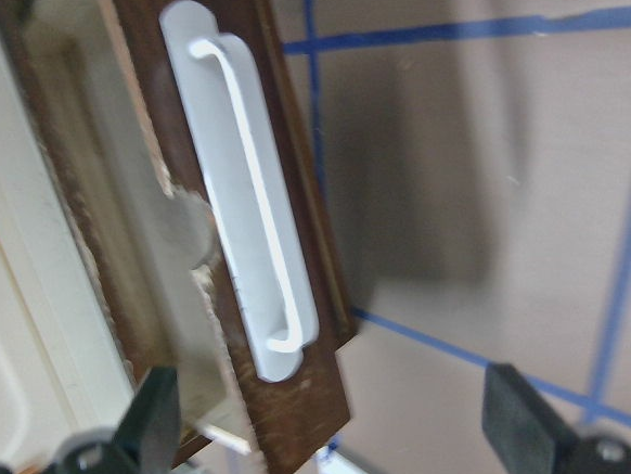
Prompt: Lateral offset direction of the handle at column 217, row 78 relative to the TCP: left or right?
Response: left

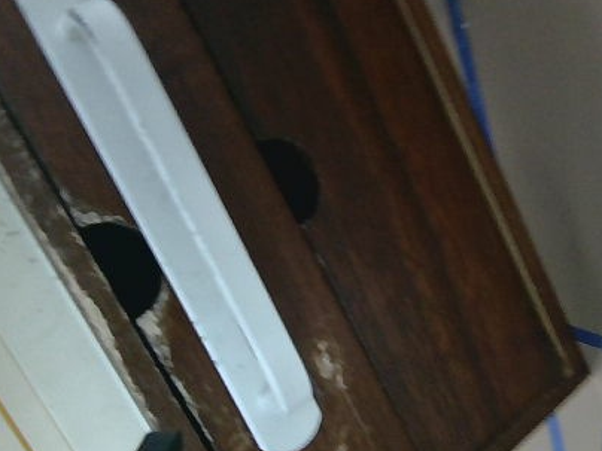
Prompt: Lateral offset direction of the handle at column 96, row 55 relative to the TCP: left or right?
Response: left

